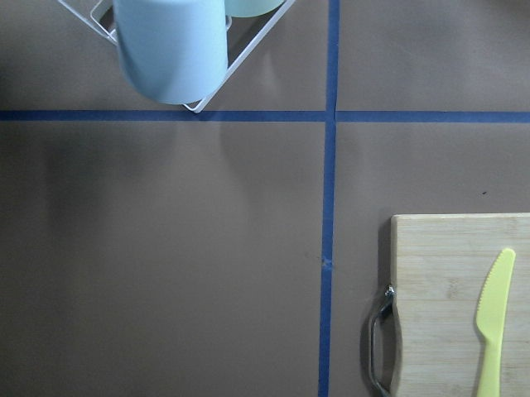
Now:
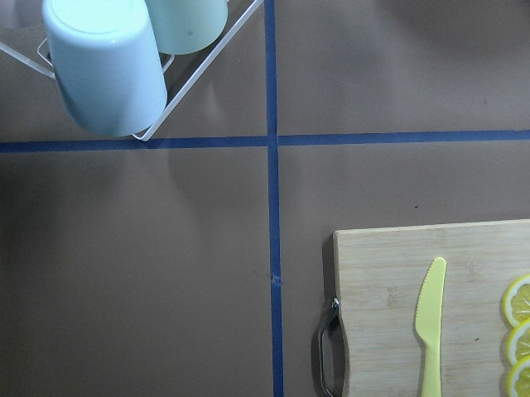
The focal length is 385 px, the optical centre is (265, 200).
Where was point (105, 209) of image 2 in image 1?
[154, 182]
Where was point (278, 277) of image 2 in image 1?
[330, 261]
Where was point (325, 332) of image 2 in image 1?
[377, 320]
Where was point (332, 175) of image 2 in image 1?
[393, 155]
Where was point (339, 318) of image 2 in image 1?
[393, 307]
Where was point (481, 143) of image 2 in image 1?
out of view
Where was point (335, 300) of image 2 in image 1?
[390, 288]
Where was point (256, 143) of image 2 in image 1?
[313, 118]
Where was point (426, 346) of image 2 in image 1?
[487, 342]
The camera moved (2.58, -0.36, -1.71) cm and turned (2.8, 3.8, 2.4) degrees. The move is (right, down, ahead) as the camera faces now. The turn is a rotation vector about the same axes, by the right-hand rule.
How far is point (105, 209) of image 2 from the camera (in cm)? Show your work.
Match in image 1: (154, 182)
Lens distortion: small
Corrected for the turn = (154, 182) rotated by (-2.8, -3.8, -2.4) degrees = (126, 206)
Shift in x = 126 − 105 = 21 px
Pixels from centre = 126 − 265 = -139 px
Depth = (focal length × move right − pixels from centre × move ahead) / shift = (385 × 2.58 − (-139) × (-1.71)) / 21 = (993.3 − 237.69) / 21 = 755.61 / 21 = 36.0 cm
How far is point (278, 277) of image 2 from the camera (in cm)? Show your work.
Match in image 1: (330, 261)
Lens distortion: small
Corrected for the turn = (330, 261) rotated by (-2.8, -3.8, -2.4) degrees = (307, 278)
Shift in x = 307 − 278 = 29 px
Pixels from centre = 307 − 265 = 42 px
Depth = (focal length × move right − pixels from centre × move ahead) / shift = (385 × 2.58 − 42 × (-1.71)) / 29 = (993.3 − (-71.82)) / 29 = 1065.12 / 29 = 36.7 cm
